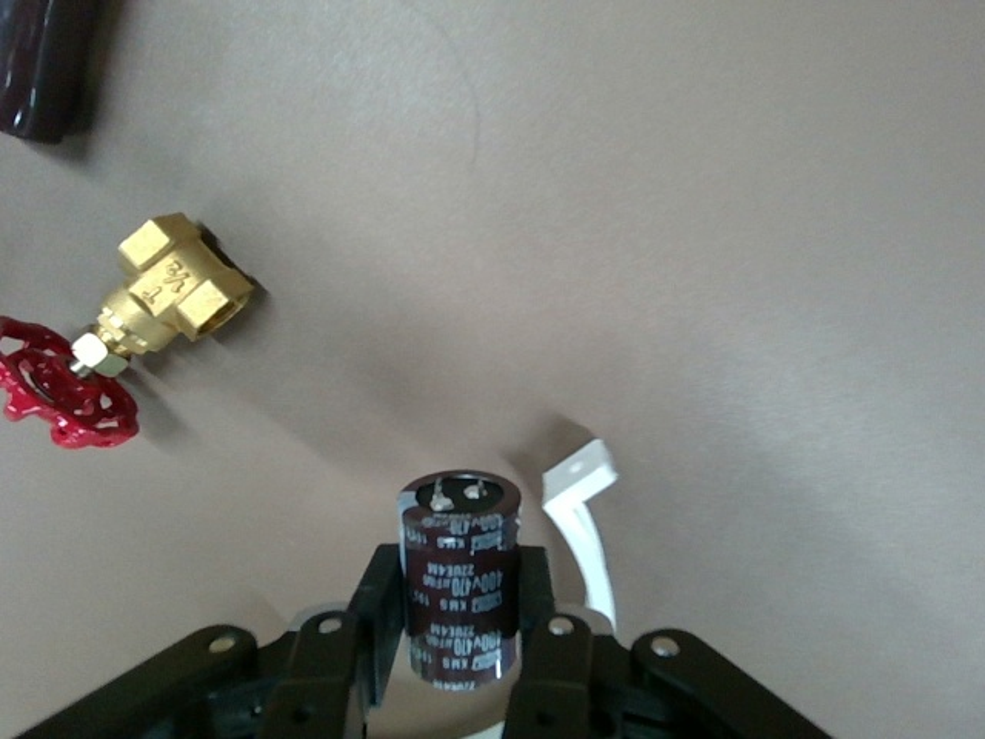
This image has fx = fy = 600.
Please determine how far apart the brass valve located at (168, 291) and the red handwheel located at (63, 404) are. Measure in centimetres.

4.6 cm

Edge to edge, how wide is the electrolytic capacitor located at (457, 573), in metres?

0.028 m

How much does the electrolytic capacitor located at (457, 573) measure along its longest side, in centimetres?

5.4 cm

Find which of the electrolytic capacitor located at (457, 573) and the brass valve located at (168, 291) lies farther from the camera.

the brass valve

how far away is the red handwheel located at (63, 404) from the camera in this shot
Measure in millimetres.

181 mm

